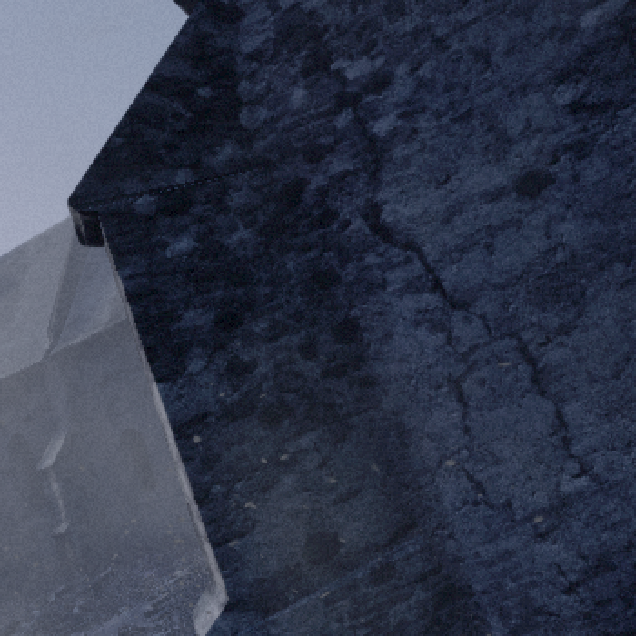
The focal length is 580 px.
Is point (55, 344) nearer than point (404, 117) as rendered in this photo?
No

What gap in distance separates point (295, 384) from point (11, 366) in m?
18.0

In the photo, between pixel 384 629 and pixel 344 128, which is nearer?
pixel 384 629

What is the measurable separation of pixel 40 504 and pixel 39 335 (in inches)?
218

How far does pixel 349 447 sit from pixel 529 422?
1.02 m

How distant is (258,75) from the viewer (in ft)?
12.6

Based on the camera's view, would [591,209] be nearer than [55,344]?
Yes

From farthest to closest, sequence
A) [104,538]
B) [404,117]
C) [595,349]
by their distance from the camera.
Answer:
[104,538]
[404,117]
[595,349]

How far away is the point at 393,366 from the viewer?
11.7ft

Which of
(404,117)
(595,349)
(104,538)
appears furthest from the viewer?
(104,538)

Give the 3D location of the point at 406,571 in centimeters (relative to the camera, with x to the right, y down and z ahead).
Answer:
(49, 144, 340)

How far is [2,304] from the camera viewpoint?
21.4 m

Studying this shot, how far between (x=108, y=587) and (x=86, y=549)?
1.93m

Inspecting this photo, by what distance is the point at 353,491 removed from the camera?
3456 millimetres

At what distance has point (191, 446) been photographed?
320cm

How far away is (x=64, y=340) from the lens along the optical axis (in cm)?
1832

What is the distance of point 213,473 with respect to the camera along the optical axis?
320 centimetres

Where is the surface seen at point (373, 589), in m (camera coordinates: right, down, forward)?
(0.29, 1.51, 3.31)

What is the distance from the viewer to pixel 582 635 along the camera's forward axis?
10.7ft

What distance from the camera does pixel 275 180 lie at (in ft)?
12.3

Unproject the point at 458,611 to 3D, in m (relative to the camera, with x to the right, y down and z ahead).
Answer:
(0.79, 1.67, 3.44)

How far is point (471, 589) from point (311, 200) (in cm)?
249

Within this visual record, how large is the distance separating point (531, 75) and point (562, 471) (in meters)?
2.20
